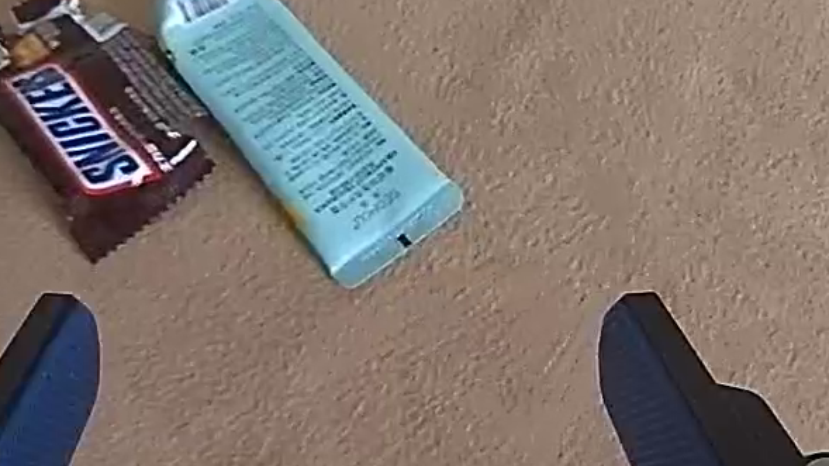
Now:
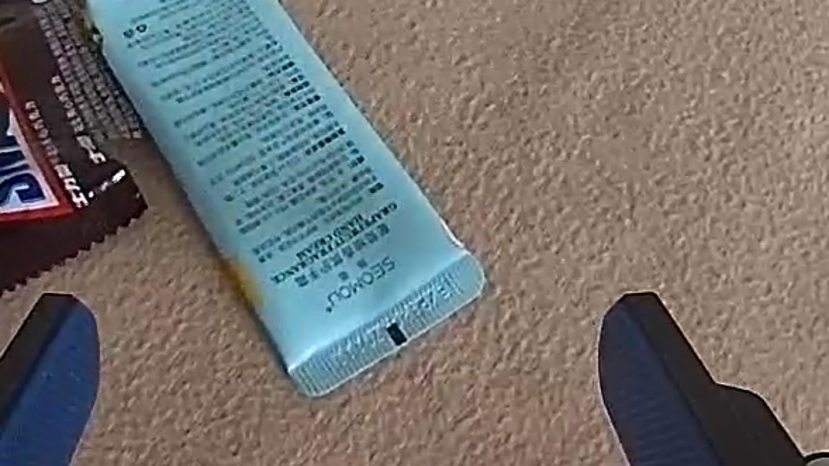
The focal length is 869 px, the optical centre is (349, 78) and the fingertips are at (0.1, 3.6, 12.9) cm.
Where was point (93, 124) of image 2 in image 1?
[166, 114]
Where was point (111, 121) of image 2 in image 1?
[182, 111]
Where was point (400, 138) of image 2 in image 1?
[395, 108]
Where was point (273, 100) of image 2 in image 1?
[303, 89]
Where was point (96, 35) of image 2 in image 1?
[169, 55]
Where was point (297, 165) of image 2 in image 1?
[324, 131]
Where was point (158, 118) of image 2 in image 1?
[222, 108]
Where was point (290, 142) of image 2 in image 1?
[318, 116]
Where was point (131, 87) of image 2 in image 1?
[200, 89]
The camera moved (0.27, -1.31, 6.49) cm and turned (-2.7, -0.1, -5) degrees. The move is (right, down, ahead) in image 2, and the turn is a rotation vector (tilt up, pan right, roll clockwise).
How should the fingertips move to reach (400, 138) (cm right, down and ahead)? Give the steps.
Same point in image 1: (395, 108)
Lens distortion: small
Corrected for the turn = (395, 108) rotated by (2.7, 0.1, 5) degrees = (395, 71)
Parallax in y = 71 - 138 = -67 px
Pixels from centre = 71 - 78 = -7 px
Depth = (focal length · move down - pixels from centre · move ahead) / parallax = (869 · (-1.31) - (-7) · 6.49) / (-67) = (-1138.39 - (-45.43)) / (-67) = -1092.96 / (-67) = 16.3 cm
Right of the camera = (x - centre x) · depth / focal length = (400 - 349) · 16.3 / 869 = 1.0 cm
Down from the camera = (y - centre y) · depth / focal length = (138 - 78) · 16.3 / 869 = 1.1 cm
Offset = (right, down, depth) - fingertips = (1.0, 1.1, 16.3) - (0.1, 3.6, 12.9) = (0.9, -2.5, 3.4) cm
Would the fingertips close on that exact spot? no
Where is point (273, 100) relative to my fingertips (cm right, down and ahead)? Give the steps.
Same point in image 1: (303, 89)
Lens distortion: small
Corrected for the turn = (303, 89) rotated by (2.7, 0.1, 5) degrees = (305, 44)
Parallax in y = 44 - 100 = -56 px
Pixels from centre = 44 - 78 = -34 px
Depth = (focal length · move down - pixels from centre · move ahead) / parallax = (869 · (-1.31) - (-34) · 6.49) / (-56) = (-1138.39 - (-220.66)) / (-56) = -917.73 / (-56) = 16.4 cm
Right of the camera = (x - centre x) · depth / focal length = (273 - 349) · 16.4 / 869 = -1.4 cm
Down from the camera = (y - centre y) · depth / focal length = (100 - 78) · 16.4 / 869 = 0.4 cm
Offset = (right, down, depth) - fingertips = (-1.4, 0.4, 16.4) - (0.1, 3.6, 12.9) = (-1.5, -3.2, 3.5) cm
Would the fingertips close on that exact spot? no
